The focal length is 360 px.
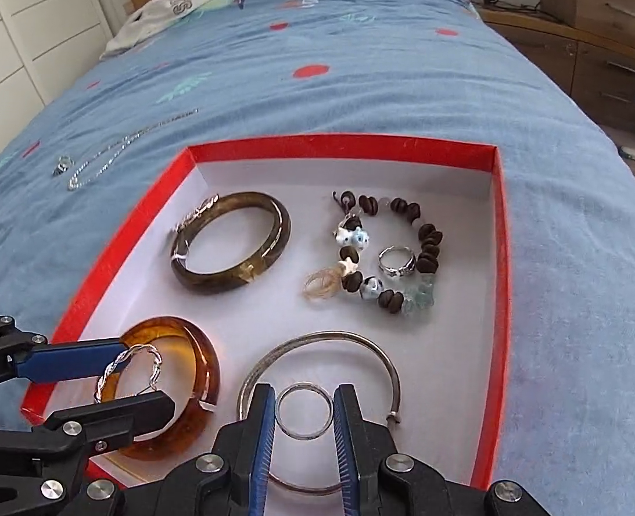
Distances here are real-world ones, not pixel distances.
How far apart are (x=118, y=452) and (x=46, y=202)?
327mm

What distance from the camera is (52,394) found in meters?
0.14

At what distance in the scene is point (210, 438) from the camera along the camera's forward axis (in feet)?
0.45

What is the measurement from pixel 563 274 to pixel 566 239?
0.092ft

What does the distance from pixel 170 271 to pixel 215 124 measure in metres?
0.19

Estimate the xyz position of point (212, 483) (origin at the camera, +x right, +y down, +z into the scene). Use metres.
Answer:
(-0.023, 0.049, 0.065)

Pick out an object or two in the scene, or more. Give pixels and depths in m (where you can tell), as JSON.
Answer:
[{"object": "plain silver ring", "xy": [303, 411]}, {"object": "amber bangle", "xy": [203, 366]}, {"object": "silver chain necklace", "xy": [116, 154]}, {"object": "red box", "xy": [499, 279], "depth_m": 0.128}, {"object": "thin silver bangle", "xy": [366, 343]}]

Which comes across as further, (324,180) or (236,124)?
(236,124)

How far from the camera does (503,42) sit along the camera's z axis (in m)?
0.51

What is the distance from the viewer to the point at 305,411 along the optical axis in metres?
0.14

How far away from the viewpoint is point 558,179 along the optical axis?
20.4 cm

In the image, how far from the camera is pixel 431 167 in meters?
0.19

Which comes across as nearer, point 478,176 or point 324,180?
point 478,176

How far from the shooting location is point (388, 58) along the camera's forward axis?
40.1cm

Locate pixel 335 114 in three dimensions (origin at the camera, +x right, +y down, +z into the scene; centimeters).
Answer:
(1.6, -12.7, 29.7)

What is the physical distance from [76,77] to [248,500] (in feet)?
6.89

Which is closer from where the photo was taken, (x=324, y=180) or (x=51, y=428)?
(x=51, y=428)

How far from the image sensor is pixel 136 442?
0.424ft
